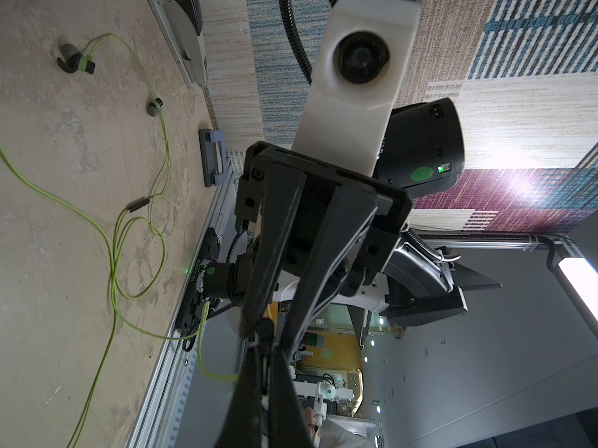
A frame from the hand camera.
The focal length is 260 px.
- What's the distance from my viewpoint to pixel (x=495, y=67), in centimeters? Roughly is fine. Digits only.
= 50
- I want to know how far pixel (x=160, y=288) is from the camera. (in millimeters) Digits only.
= 345
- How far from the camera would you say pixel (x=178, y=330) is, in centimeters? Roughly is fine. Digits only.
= 40
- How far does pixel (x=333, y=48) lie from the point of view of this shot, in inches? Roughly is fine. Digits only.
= 5
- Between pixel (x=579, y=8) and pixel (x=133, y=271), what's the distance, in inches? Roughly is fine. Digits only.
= 29
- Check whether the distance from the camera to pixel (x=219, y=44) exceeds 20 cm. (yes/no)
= Yes
